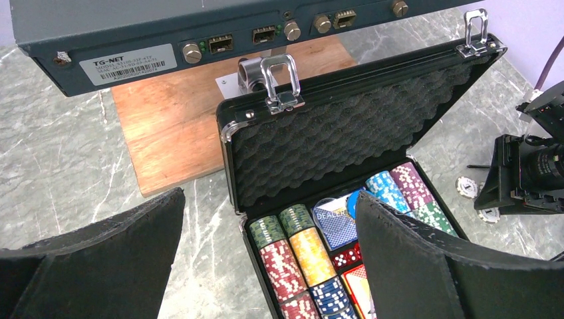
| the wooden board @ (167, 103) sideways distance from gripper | left: 0.19 meters |
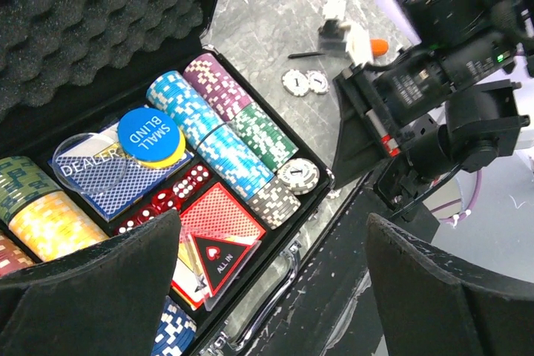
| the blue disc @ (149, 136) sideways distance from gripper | left: 0.11 meters |
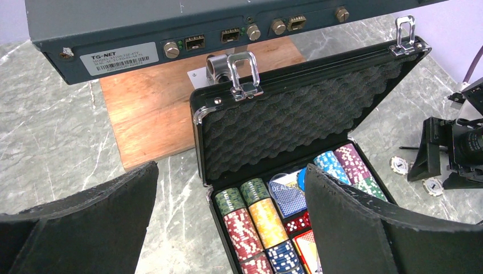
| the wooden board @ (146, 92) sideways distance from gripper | left: 0.19 meters |
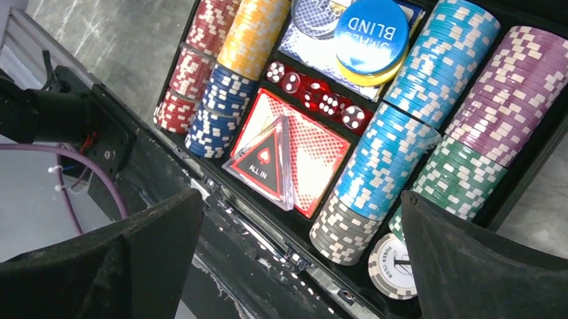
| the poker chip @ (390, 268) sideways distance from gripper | right: 0.06 meters |
